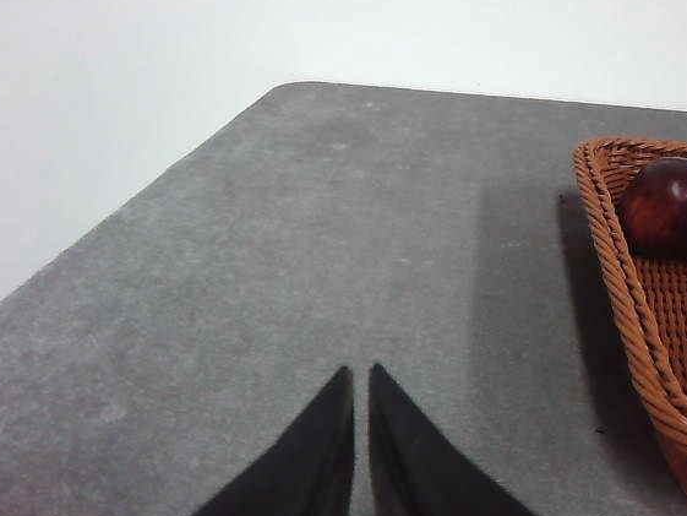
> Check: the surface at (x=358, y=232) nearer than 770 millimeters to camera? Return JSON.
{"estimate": true}
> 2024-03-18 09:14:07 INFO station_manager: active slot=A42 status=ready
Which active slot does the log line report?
The log line reports the active slot as A42.
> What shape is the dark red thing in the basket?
It looks rounded, roughly like a ball.
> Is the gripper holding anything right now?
No, nothing visible.
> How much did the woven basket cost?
Can't tell from the photo.
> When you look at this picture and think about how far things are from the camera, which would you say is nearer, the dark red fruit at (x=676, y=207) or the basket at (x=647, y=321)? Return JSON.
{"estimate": "basket"}
